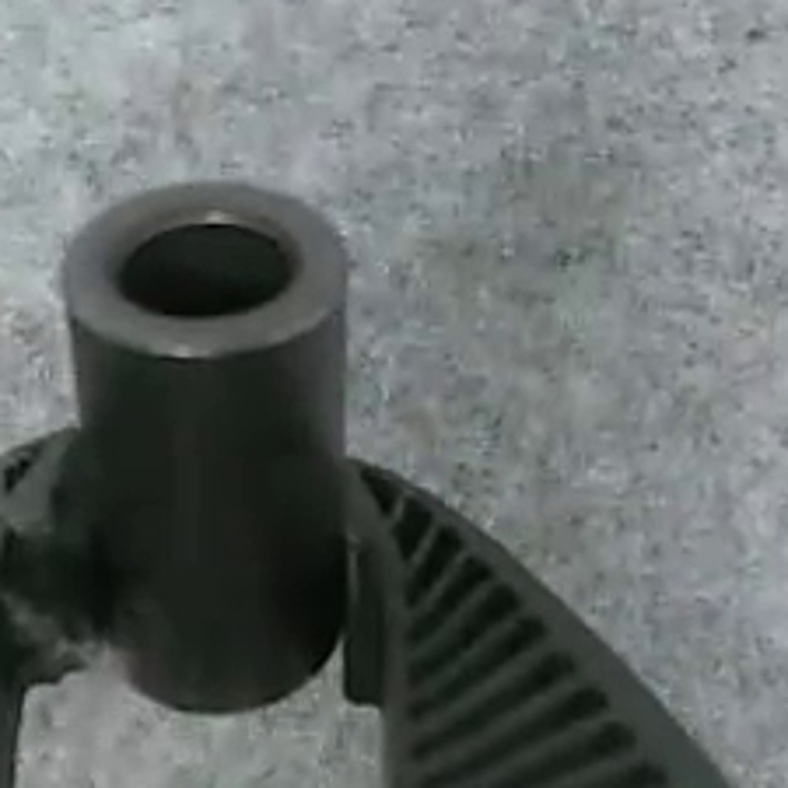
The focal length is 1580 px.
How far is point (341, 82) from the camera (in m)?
0.276
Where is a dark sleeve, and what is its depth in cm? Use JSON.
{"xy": [208, 404], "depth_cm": 10.9}
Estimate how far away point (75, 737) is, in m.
0.232
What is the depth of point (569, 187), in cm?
26.8
